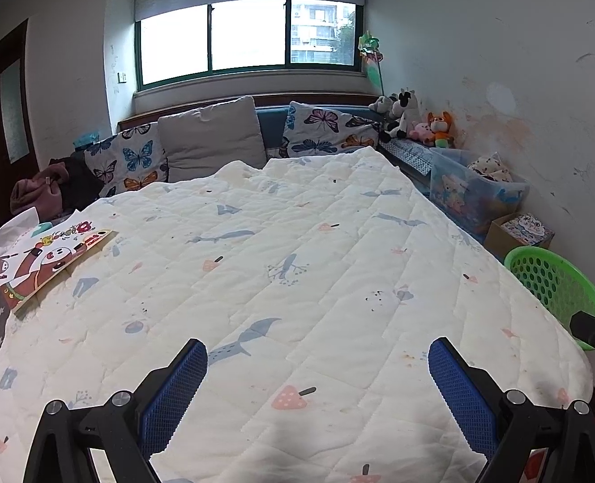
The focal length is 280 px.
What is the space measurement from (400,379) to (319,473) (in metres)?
0.106

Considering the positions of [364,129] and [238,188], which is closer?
[238,188]

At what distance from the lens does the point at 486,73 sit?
931 mm

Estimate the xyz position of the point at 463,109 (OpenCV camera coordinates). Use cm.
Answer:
(88.2, -74.3, 117.8)

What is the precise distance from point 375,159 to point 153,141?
1.366m

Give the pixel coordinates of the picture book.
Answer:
[53,264]

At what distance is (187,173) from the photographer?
148.6 cm

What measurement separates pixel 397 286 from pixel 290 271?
12.8 cm

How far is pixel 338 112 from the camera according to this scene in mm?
1575

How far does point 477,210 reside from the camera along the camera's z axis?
0.929 metres

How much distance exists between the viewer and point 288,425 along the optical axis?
0.578 feet

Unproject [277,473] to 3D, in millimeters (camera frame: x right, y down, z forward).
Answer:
(-18, 161, 142)

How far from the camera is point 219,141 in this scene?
4.823 ft

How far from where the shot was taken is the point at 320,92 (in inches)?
74.80

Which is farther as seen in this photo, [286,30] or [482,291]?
[286,30]

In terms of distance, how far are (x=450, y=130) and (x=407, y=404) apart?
1.590 metres

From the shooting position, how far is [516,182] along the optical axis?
34.65 inches

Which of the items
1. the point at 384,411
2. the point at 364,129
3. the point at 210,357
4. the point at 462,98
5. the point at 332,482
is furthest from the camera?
the point at 364,129
